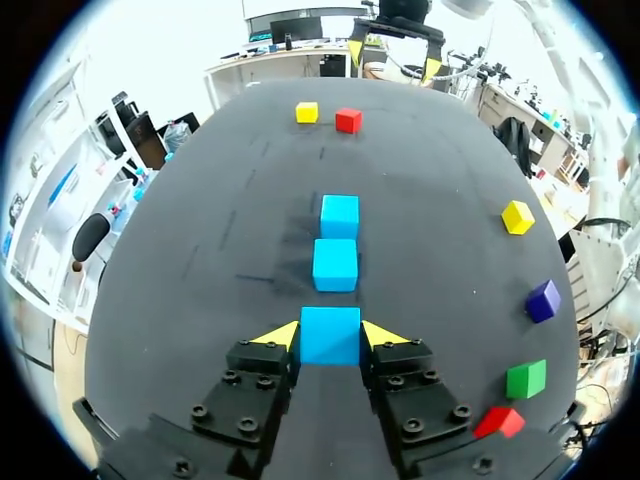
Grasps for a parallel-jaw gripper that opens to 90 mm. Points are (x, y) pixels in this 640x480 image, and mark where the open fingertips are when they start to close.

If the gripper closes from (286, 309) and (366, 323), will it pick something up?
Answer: No

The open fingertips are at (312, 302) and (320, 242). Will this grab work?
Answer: Yes

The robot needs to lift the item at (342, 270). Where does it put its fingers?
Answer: [[302, 271], [368, 271]]

